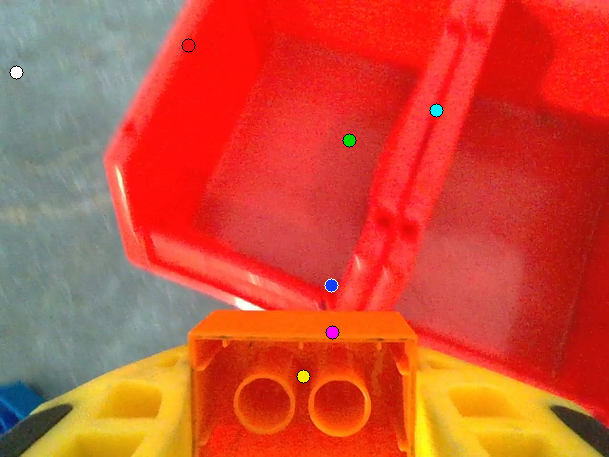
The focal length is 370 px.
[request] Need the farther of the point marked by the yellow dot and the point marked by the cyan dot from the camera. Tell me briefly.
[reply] It's the point marked by the cyan dot.
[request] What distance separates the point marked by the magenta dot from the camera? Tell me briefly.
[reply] I'd say 0.080 m.
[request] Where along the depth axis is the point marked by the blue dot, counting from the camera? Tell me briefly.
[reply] 0.212 m or so.
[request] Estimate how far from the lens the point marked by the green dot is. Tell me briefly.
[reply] 0.227 m.
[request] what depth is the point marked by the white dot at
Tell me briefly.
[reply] Maybe 0.260 m.
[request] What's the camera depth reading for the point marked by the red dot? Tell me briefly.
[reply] Somewhere near 0.164 m.
